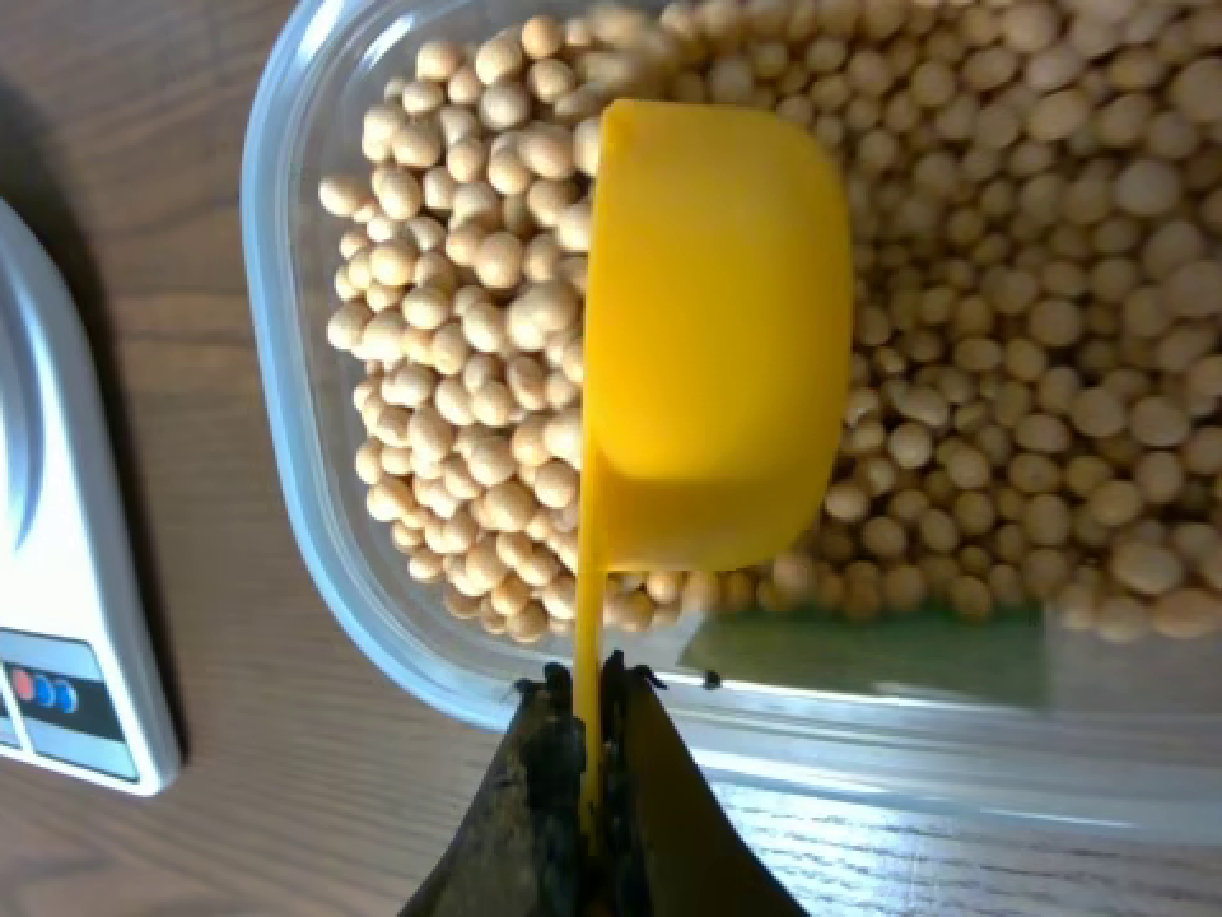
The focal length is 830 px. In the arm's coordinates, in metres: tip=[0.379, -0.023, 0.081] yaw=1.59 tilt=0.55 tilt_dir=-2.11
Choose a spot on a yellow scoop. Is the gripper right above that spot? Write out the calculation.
Yellow scoop: pixel (716, 306)
Going straight down, the gripper lands at: (657, 670)
Error right in the picture ≈ 0.013 m
Error up in the picture ≈ 0.052 m
Picture right, in the arm's axes = (cos(yaw), sin(yaw)) = (cos(1.59), sin(1.59)) = (-0.019, 1.000)
Picture up, in the arm's axes = (-sin(yaw), cos(yaw)) = (-1.000, -0.019)
Move = error right × picture right + error up × picture up = 0.013 × (-0.019, 1.000) + 0.052 × (-1.000, -0.019) = (-0.052, 0.012) m
Goal = tip + move = (0.379, -0.023) + (-0.052, 0.012) = (0.327, -0.011) m
Length of the move = √((-0.052)² + 0.012²) = 0.053 m
Lined up (within 0.02 m)? 0.053 ≥ 0.02, so no
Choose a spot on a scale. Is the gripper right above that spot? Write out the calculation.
Scale: pixel (8, 594)
Going straight down, the gripper lands at: (657, 670)
Error right in the picture ≈ -0.258 m
Error up in the picture ≈ -0.041 m, ignoring height (the point only appears above the landing spot because of the viewpoint)
Picture right, in the arm's axes = (cos(yaw), sin(yaw)) = (cos(1.59), sin(1.59)) = (-0.019, 1.000)
Picture up, in the arm's axes = (-sin(yaw), cos(yaw)) = (-1.000, -0.019)
Move = error right × picture right + error up × picture up = -0.258 × (-0.019, 1.000) + (-0.041) × (-1.000, -0.019) = (0.046, -0.257) m
Goal = tip + move = (0.379, -0.023) + (0.046, -0.257) = (0.425, -0.280) m
Length of the move = √(0.046² + (-0.257)²) = 0.261 m
Lined up (within 0.02 m)? 0.261 ≥ 0.02, so no
